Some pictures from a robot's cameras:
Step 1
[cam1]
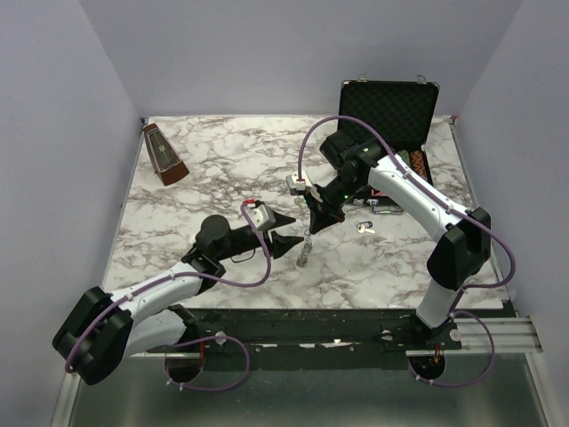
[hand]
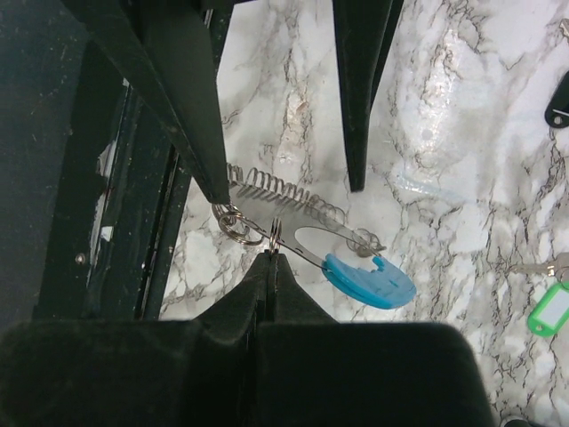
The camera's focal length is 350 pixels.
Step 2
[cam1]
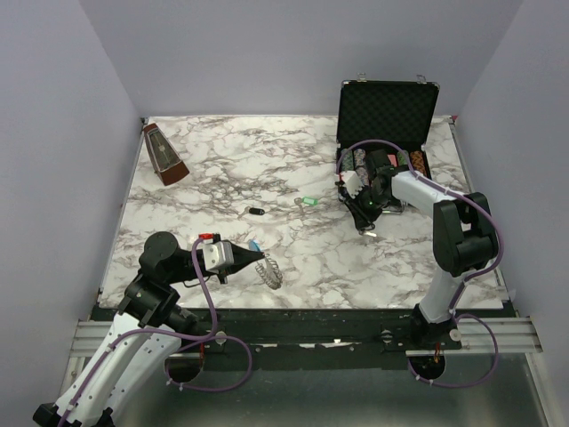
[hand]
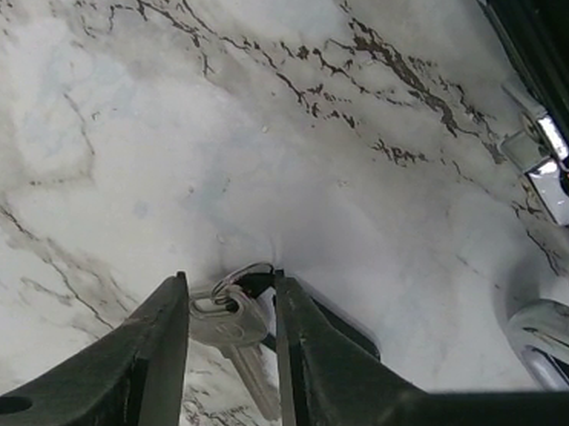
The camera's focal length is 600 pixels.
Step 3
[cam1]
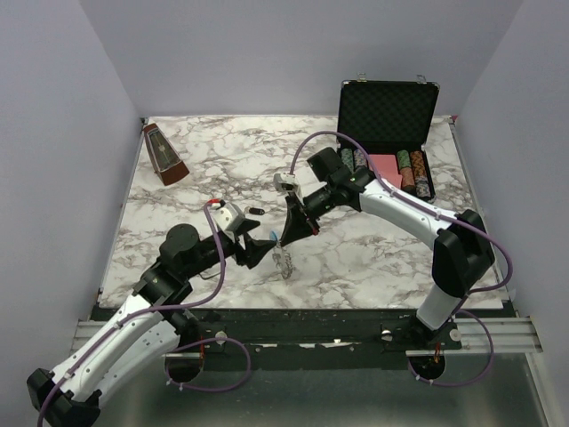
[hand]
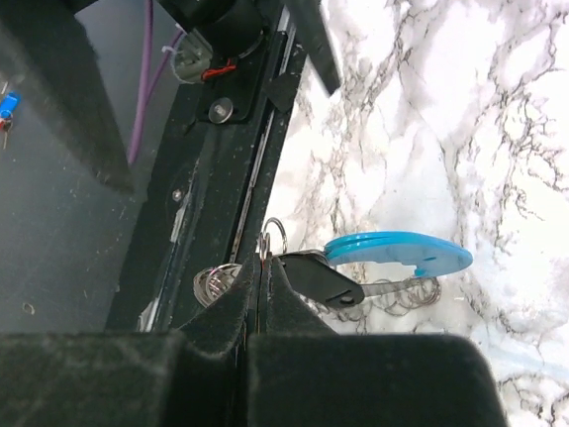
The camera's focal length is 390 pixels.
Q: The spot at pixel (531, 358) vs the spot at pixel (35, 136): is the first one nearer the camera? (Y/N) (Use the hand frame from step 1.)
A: Y
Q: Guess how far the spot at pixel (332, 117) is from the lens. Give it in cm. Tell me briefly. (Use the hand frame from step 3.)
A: Roughly 36.1 cm.
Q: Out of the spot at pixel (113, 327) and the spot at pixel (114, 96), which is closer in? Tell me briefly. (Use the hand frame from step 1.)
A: The spot at pixel (113, 327).
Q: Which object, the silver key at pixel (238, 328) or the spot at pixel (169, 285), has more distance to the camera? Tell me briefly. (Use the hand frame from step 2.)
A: The silver key at pixel (238, 328) is farther.
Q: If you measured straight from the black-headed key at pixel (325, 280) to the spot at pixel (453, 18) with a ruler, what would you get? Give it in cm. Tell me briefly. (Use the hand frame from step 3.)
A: About 29.4 cm, straight-line.
